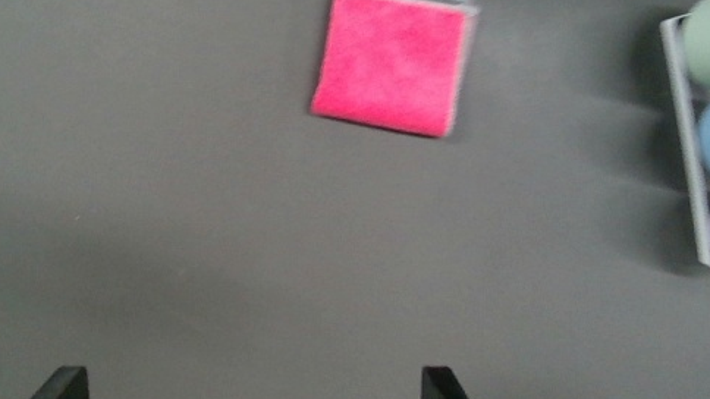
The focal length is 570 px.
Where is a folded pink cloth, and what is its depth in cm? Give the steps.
Location: (392, 55)
Edges: (325, 42), (463, 70)
Size in pixels = √((463 - 325)² + (70 - 42)²) = 141 px
True size ≈ 12.0 cm
Distance from the camera = focal length · true size / size in pixels = 570 · 12.0 / 141 = 48.5 cm
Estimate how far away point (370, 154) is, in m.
0.514
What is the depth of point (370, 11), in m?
0.480
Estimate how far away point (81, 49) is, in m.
0.518
